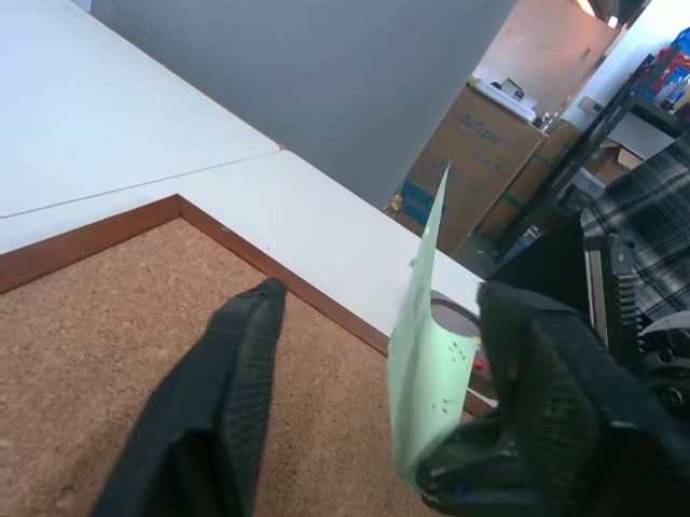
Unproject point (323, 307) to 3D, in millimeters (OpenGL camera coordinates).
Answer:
(-13, -30, -272)

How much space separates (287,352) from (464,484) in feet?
0.460

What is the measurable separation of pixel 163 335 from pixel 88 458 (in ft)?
0.205

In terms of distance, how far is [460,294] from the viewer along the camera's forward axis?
17.29 inches

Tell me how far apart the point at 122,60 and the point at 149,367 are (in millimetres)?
446

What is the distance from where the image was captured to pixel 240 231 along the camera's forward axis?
31.9cm

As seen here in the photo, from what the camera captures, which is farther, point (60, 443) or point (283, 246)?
point (283, 246)

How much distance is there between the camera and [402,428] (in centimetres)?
10.3

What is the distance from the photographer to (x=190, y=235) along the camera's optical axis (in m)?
0.262

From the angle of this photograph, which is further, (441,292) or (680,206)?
(680,206)

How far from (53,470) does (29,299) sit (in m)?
0.075

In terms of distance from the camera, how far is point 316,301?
0.273 metres

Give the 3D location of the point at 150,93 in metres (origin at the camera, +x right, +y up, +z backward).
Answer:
(-0.206, 0.179, -0.446)

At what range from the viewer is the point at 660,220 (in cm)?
67.0

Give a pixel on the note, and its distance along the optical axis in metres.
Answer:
(421, 357), 0.110 metres

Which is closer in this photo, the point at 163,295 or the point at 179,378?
the point at 179,378

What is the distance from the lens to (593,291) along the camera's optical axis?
0.459 feet

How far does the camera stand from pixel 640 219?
2.244ft
